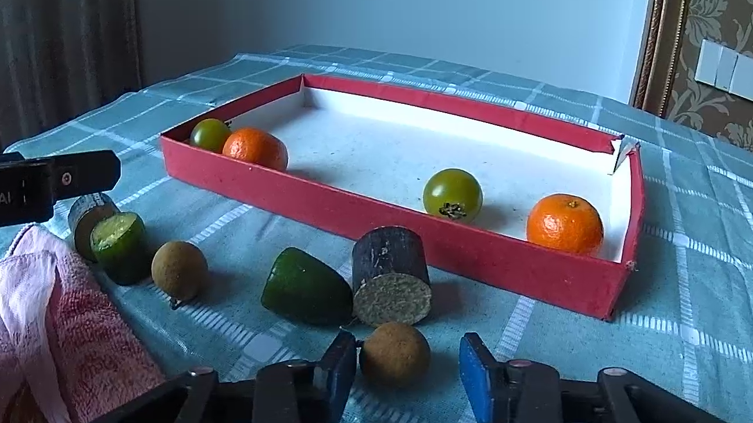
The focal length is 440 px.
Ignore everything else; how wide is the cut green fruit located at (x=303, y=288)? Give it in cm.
Roughly 2.8 cm.
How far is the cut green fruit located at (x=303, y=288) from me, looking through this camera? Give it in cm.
Roughly 17.8 cm.
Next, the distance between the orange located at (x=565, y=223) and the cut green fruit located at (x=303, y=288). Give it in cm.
Roughly 13.4 cm.
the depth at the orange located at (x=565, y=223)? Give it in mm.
Roughly 216 mm.
